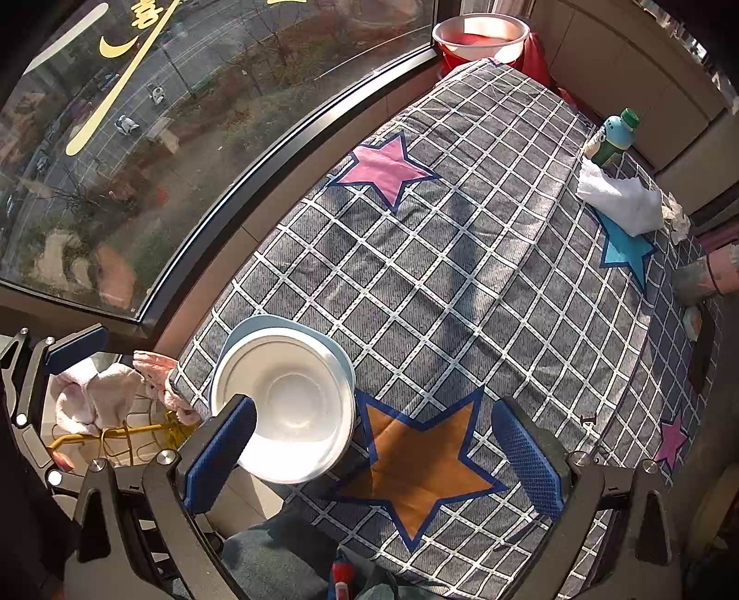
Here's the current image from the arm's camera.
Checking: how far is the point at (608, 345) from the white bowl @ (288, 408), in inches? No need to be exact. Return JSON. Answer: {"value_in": 14}
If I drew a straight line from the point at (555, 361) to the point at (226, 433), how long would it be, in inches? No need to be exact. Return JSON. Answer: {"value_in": 12}
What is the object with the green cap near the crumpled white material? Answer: A bottle
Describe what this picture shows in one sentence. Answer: Gripper jaws reach toward a table by a window, covered with a dark checked cloth with colourful stars, on which sit a white bowl, a bottle and some crumpled white material.
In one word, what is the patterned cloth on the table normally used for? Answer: Covering
